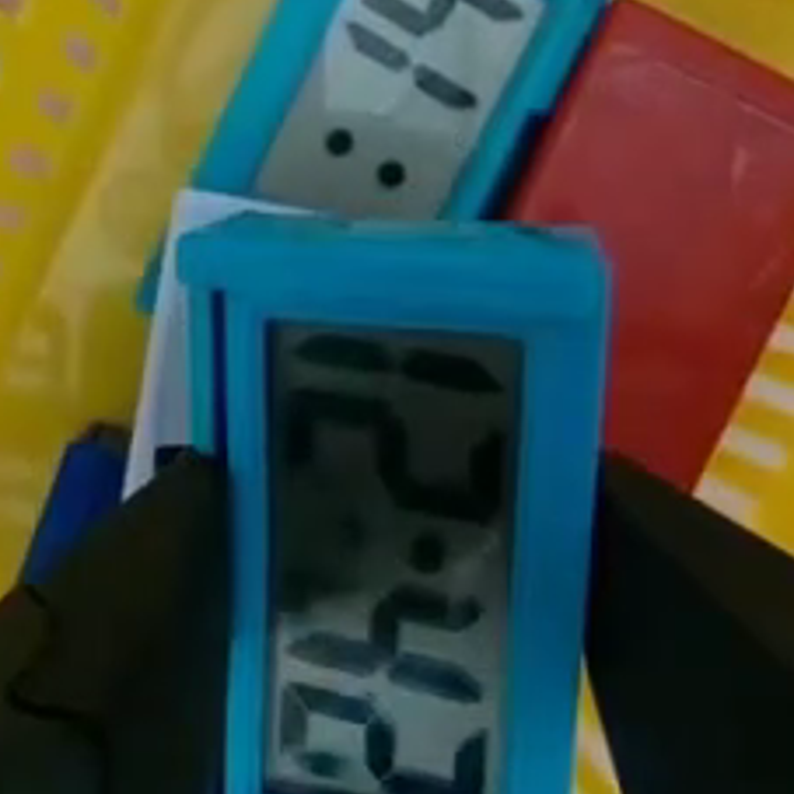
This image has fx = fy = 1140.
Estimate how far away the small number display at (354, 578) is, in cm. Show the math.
Actual size ≈ 2.1 cm
Edges: (269, 574), (510, 586)
Size in the image = √((510 - 269)² + (586 - 574)²) = 241 px
Distance = focal length × actual size / size in the image = 1140 × 2.1 / 241 = 9.9 cm
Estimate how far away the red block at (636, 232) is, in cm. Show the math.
Actual size ≈ 3.2 cm
Edges: (526, 177), (786, 307)
Size in the image = √((786 - 526)² + (307 - 177)²) = 291 px
Distance = focal length × actual size / size in the image = 1140 × 3.2 / 291 = 12.5 cm
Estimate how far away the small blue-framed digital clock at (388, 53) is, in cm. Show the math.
Actual size ≈ 3.1 cm
Edges: (281, 1), (533, 123)
Size in the image = √((533 - 281)² + (123 - 1)²) = 280 px
Distance = focal length × actual size / size in the image = 1140 × 3.1 / 280 = 12.6 cm
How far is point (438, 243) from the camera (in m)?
0.09
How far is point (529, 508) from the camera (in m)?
0.09
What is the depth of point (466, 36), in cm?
12.5
